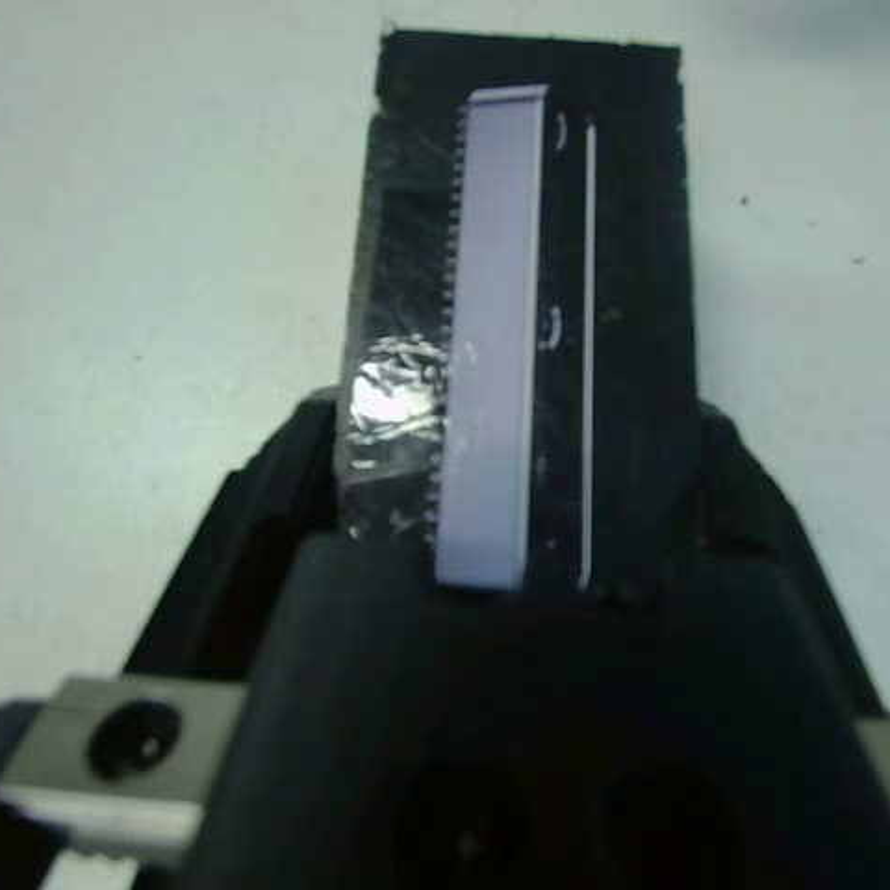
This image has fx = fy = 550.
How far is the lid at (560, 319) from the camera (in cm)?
9.2
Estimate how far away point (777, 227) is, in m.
0.152
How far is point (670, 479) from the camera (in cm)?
8.4
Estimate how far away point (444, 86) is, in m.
0.102
